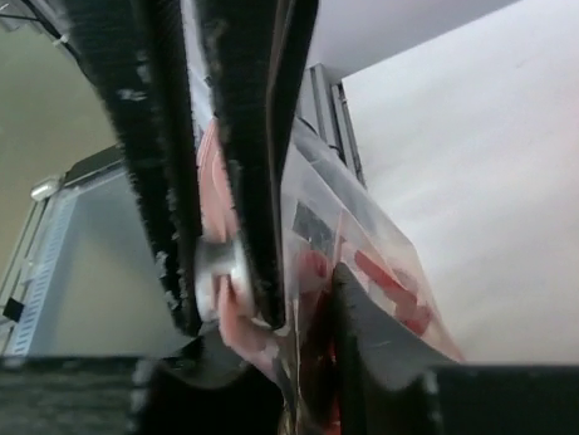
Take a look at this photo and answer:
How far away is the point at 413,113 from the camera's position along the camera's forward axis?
622 mm

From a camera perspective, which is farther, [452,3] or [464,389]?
[452,3]

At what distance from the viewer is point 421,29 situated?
0.695m

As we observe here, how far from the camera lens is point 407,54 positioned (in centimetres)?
71.3

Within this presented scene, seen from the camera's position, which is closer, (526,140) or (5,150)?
(526,140)

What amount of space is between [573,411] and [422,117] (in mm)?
613

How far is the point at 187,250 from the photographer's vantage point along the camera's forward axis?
0.083 meters

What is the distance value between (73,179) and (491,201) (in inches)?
28.32

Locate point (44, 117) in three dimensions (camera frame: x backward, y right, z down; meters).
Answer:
(-0.827, -0.403, -0.164)

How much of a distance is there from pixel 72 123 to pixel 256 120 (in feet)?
2.799

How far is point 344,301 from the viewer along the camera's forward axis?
0.385 feet

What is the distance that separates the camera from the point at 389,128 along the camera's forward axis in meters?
0.627

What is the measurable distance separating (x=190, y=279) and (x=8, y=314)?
0.776 metres

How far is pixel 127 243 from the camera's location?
732 mm

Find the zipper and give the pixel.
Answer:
(215,174)

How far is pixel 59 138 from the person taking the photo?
0.858 m

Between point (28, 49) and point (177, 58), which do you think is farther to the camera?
point (28, 49)

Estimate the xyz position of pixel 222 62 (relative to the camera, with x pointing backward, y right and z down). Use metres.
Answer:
(-0.073, -0.010, -0.023)
